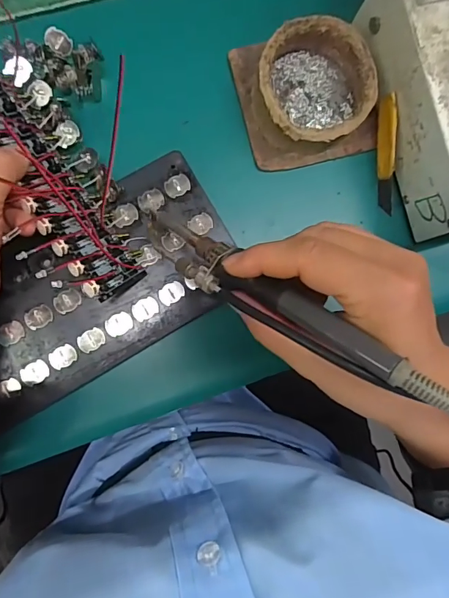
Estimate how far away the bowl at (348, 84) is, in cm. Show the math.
Edge pixels: (318, 15), (318, 142)
Actual size across the line of sight ≈ 9.2 cm
Size in pixels = 142 - 15 = 127 px
Focal length ≈ 430 px
Depth = focal length * actual size / size in pixels = 430 * 9.2 / 127 = 31.1 cm
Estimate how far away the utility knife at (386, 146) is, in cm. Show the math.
Edge pixels: (390, 92), (385, 212)
Actual size across the line of sight ≈ 8.8 cm
Size in pixels = sqrt((390 - 385)^2 + (212 - 92)^2) = 120 px
Depth = focal length * actual size / size in pixels = 430 * 8.8 / 120 = 31.5 cm
